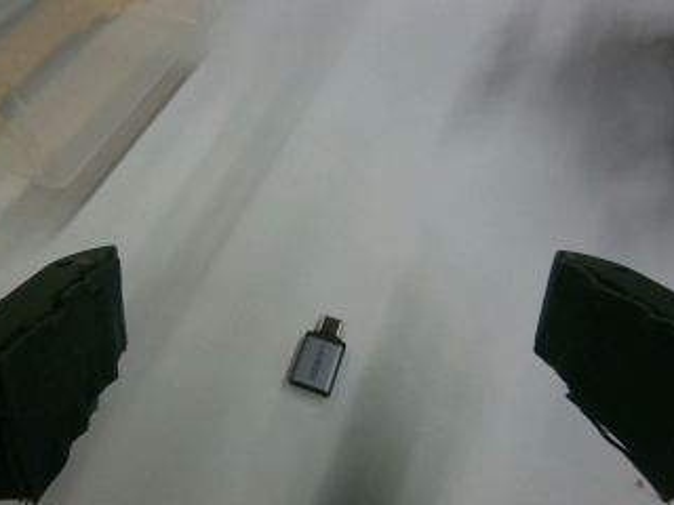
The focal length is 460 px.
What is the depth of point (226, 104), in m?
0.223
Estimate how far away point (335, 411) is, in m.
0.149
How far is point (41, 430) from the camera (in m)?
0.066
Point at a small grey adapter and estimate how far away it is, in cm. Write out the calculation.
Location: (319, 356)
Opposite edges: (299, 346), (339, 360)
Apparent size = √((339 − 299)² + (360 − 346)²) = 42 px
Real size ≈ 1.4 cm
Distance from the camera = focal length × real size ÷ apparent size = 460 × 1.4 ÷ 42 = 15.3 cm
